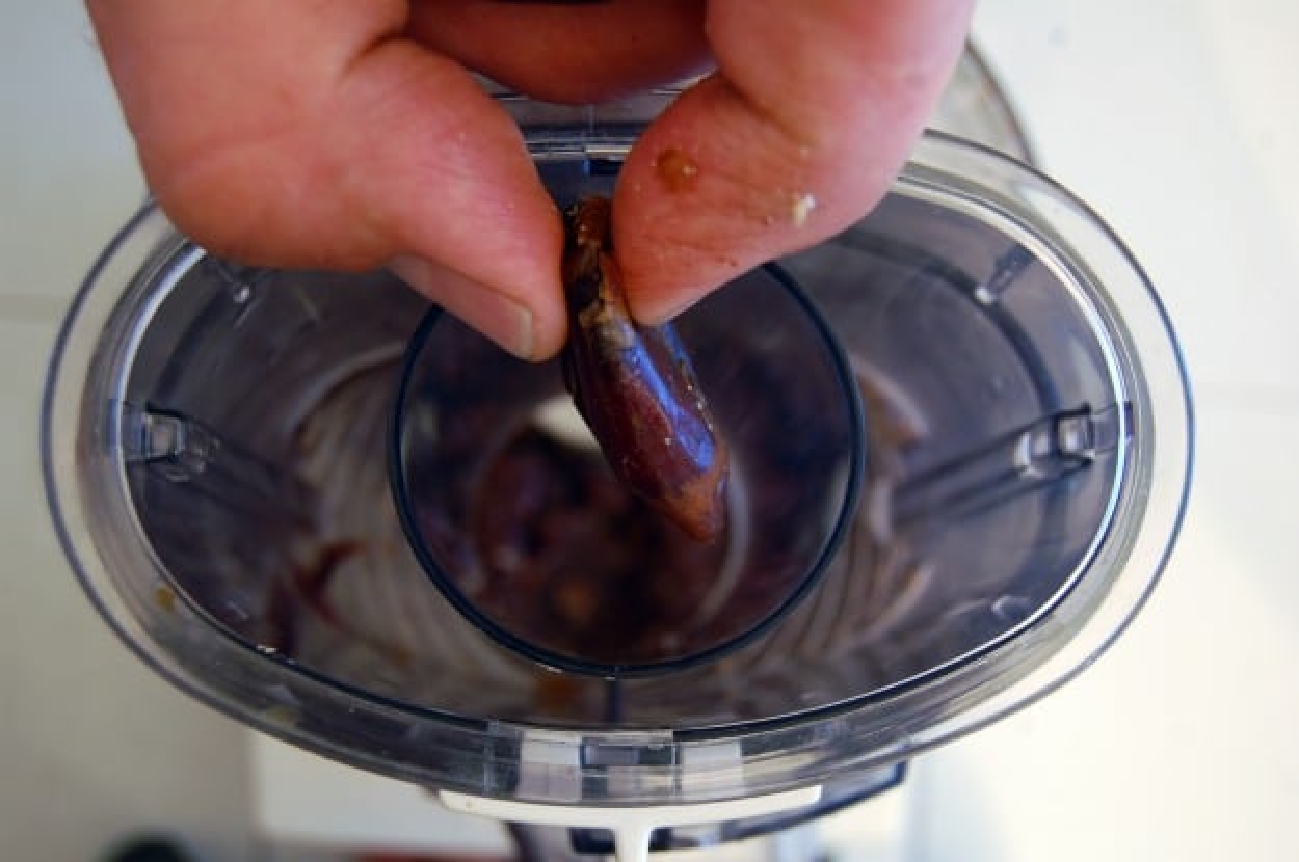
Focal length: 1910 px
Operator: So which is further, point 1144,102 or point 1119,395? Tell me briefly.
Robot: Probably point 1144,102.
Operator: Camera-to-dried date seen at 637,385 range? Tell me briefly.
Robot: Approximately 21 centimetres.
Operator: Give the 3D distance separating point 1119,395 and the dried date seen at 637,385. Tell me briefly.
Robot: 6 centimetres or so.
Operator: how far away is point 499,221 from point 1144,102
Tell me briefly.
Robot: Somewhere around 15 centimetres.
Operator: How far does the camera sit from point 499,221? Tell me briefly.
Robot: Looks like 19 centimetres.
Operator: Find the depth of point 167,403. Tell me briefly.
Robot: 23 centimetres, roughly.
